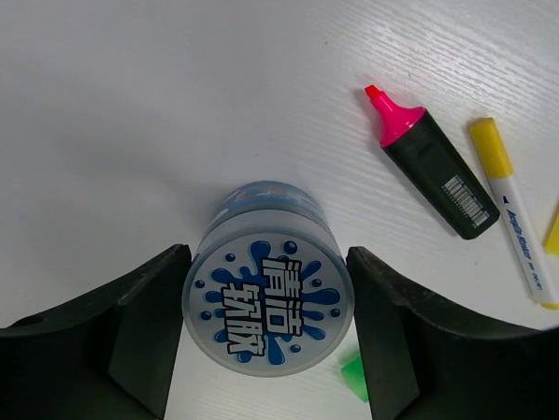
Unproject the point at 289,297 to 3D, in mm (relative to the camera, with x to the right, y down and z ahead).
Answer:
(3, 31, 130)

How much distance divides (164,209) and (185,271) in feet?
0.214

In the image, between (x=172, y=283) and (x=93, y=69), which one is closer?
(x=172, y=283)

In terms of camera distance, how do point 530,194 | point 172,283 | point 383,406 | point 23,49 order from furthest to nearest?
point 530,194 > point 23,49 > point 172,283 > point 383,406

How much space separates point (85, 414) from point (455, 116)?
19.2 centimetres

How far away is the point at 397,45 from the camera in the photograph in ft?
0.570

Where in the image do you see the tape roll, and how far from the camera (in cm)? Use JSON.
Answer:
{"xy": [268, 315], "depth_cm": 13.3}

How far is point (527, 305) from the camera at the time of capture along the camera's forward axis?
0.713 ft

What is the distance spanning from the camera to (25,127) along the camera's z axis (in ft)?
0.585

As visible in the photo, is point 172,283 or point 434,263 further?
point 434,263

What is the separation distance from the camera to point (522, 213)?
0.625ft

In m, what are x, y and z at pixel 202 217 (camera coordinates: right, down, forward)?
(-0.041, 0.004, 0.194)

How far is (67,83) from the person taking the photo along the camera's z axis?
17.3 centimetres

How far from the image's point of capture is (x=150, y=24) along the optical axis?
16.8 centimetres

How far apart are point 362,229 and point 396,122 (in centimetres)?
6.0

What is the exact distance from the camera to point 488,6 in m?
0.170

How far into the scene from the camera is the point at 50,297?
20.4 cm

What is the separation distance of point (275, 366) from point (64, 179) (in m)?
0.140
